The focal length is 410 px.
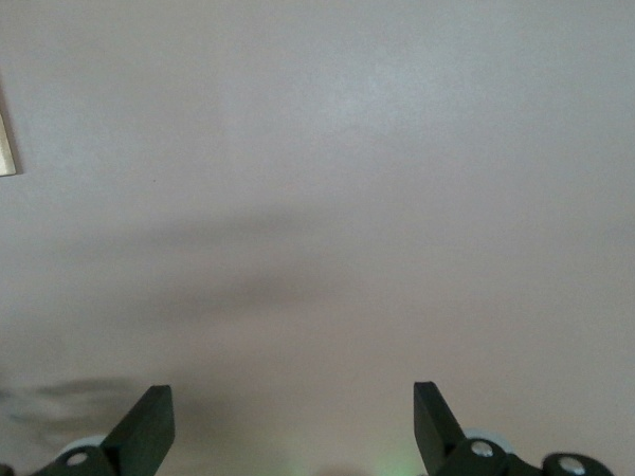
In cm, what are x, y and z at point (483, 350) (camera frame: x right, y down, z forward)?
(25.7, 17.5, 62.8)

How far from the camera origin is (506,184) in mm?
573

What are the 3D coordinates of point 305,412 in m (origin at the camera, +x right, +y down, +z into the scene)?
(-0.019, 0.277, 0.650)

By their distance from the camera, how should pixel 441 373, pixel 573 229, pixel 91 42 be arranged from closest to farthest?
pixel 91 42, pixel 573 229, pixel 441 373

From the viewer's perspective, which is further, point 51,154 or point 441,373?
point 441,373

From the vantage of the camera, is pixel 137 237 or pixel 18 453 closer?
pixel 137 237

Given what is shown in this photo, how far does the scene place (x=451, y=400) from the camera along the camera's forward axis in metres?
0.647

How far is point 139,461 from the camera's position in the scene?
12.2cm

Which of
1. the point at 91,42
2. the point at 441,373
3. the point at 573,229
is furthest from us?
the point at 441,373

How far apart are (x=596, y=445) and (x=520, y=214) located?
424 mm

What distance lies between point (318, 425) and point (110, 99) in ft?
1.872

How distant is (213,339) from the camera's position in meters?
0.622

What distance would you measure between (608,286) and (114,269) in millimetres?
734

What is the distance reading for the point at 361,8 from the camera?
52.4 centimetres

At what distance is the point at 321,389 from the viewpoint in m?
0.641

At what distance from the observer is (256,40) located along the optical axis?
0.531 m

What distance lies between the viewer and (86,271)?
0.598 m

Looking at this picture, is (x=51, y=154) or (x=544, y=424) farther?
(x=544, y=424)

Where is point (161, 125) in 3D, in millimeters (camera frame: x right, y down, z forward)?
(-211, -152, 554)

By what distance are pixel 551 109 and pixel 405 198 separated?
0.756 ft

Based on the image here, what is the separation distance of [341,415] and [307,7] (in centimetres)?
59.5

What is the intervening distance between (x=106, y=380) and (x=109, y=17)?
0.521m

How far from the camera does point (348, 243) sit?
591 mm
